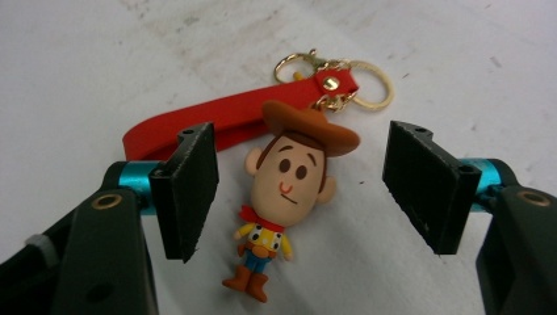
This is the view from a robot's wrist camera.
Report the depth value at the keychain @ (289, 190).
4.0 in.

Depth reading at the surface at (398, 58)?
6.2 in.

The surface at (460, 91) closer than 3 in to the lens? True or false?
False.

Quick one: depth of the surface at (259, 177)?
4.2 in.

closer one? the surface at (74, 109) / the surface at (233, 222)
The surface at (233, 222).

I wonder if the surface at (146, 131) is further away from the camera than the surface at (163, 79). True or false?
False.

